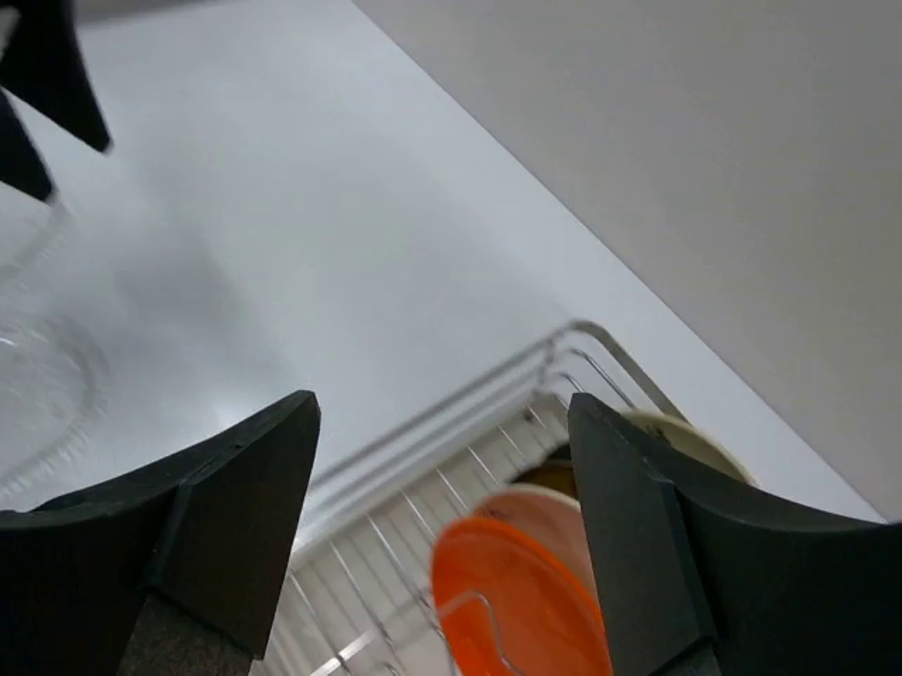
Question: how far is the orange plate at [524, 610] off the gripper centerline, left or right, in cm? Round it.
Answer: right by 4 cm

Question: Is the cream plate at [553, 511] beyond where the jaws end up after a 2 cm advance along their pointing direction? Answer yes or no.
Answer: yes

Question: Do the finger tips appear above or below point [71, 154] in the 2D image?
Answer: below

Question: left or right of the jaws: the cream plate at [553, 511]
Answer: right

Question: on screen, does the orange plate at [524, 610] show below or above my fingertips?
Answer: below

